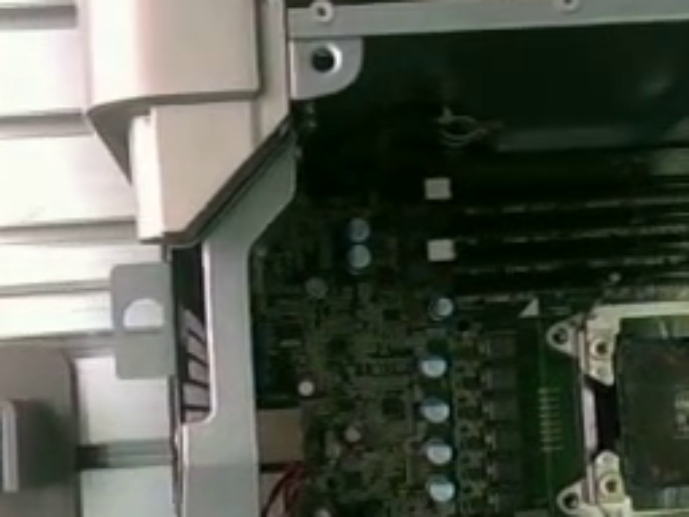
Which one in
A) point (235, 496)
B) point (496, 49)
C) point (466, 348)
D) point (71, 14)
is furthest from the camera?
point (71, 14)

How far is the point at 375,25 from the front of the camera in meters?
0.221

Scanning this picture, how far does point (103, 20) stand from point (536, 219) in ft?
0.624

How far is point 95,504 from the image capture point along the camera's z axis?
0.367 meters

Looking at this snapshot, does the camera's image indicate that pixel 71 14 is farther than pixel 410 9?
Yes

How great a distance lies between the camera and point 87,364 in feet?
1.230

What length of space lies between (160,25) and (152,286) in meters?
0.053

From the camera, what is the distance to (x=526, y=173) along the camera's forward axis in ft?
1.216

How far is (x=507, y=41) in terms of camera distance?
235 millimetres

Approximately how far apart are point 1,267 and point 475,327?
16.8cm

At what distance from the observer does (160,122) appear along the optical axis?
21.7 cm

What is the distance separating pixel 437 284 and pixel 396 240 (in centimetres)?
2.0

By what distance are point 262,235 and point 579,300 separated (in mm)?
168

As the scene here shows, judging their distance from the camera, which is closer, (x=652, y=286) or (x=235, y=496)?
(x=235, y=496)

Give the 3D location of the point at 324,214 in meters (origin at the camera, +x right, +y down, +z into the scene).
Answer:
(-0.007, -0.014, 0.365)

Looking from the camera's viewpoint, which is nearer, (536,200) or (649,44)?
(649,44)

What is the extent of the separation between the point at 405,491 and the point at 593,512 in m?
0.064

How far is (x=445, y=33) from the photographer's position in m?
0.224

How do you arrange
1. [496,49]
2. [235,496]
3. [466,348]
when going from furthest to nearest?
[466,348]
[496,49]
[235,496]

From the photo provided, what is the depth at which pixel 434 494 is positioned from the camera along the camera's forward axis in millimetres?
347

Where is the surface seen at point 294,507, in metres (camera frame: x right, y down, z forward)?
(-0.016, 0.082, 0.344)

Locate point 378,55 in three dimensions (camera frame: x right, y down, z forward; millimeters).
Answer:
(7, -42, 230)

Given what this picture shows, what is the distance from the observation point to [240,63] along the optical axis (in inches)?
8.53
